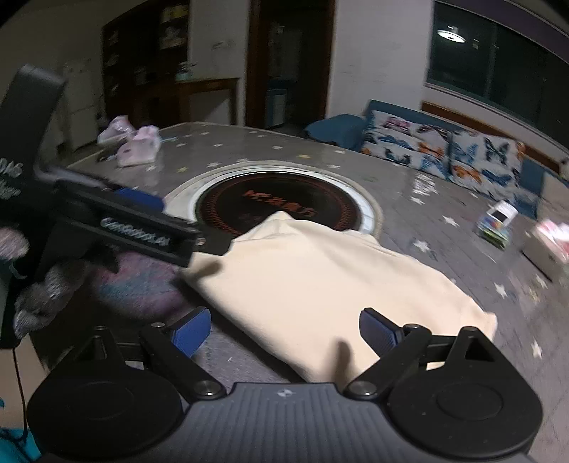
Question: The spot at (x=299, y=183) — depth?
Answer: Somewhere near 44 cm.

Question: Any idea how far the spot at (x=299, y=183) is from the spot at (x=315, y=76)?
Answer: I'd say 363 cm.

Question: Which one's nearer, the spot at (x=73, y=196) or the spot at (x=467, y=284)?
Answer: Closer: the spot at (x=73, y=196)

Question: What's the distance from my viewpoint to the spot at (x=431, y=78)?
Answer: About 194 cm.

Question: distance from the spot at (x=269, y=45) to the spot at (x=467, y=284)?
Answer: My estimate is 285 cm.

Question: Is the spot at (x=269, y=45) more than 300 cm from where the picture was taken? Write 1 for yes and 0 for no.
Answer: 0

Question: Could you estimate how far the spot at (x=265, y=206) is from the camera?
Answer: The camera is 37 cm from the spot at (x=265, y=206).

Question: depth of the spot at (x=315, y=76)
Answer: I'd estimate 320 cm.

